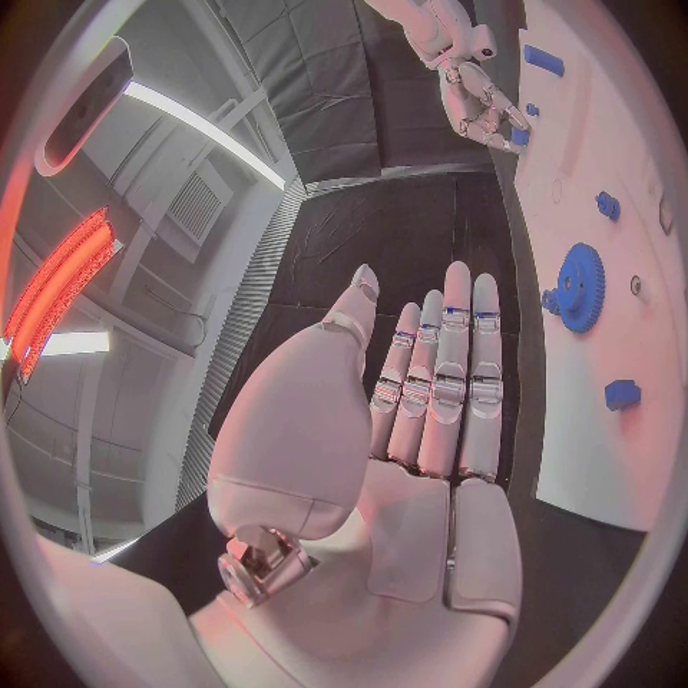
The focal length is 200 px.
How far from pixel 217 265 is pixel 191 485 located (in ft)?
5.300

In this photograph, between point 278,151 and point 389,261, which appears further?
point 278,151

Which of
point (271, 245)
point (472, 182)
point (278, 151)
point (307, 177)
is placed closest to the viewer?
point (472, 182)

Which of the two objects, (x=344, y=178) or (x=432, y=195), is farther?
(x=344, y=178)

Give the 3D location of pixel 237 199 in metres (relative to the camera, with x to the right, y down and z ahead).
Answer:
(-1.252, -1.346, 1.791)

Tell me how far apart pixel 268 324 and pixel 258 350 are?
13.7 centimetres

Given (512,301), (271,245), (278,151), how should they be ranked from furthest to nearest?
(278,151) → (271,245) → (512,301)

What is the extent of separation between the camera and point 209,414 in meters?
1.187

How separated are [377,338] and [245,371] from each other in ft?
2.570

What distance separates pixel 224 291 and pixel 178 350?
0.630 meters

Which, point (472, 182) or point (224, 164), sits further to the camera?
point (224, 164)

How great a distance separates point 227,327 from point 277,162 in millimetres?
1905

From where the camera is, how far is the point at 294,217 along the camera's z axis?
140.3 centimetres

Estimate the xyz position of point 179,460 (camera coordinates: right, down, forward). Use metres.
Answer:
(-1.419, 0.780, 1.191)

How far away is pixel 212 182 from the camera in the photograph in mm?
1516

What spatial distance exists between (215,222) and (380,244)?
1.856m

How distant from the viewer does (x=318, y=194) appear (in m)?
1.289

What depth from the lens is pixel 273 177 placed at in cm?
159.1

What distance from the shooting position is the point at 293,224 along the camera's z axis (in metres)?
1.372

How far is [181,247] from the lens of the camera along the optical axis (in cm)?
143.0

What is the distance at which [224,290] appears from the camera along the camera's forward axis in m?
1.625

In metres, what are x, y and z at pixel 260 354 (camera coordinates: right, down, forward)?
(-0.493, 0.037, 1.048)

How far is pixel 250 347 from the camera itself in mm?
1112
